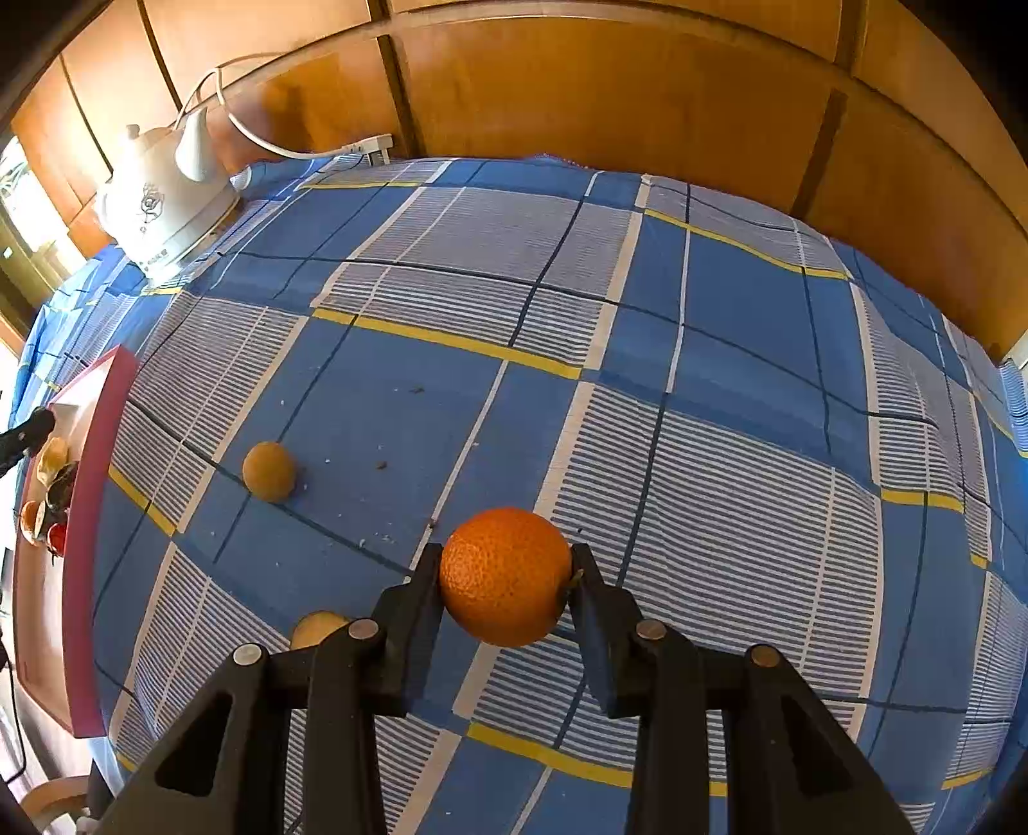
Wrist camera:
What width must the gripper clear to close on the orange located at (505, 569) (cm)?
Around 3.3 cm

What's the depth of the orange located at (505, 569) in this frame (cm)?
Around 9.5 cm

